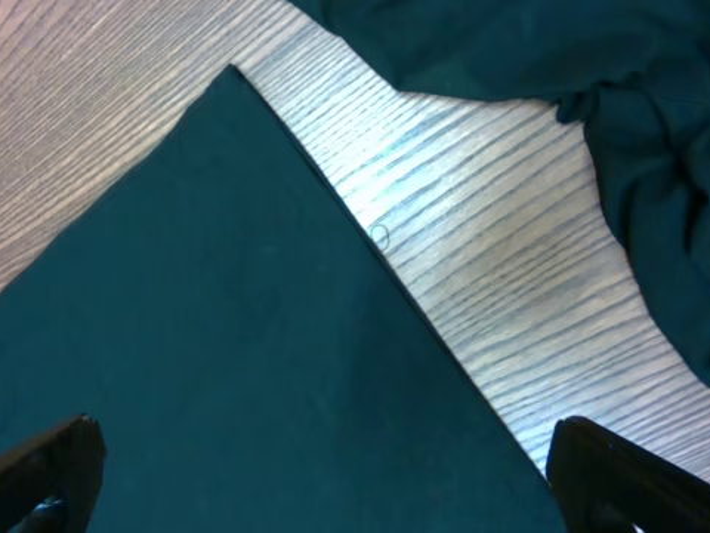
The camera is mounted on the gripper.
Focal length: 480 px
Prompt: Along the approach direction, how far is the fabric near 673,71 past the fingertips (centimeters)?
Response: 16

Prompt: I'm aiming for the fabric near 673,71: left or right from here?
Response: right

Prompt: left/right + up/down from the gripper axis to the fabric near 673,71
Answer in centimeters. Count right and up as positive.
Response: (16, 6)

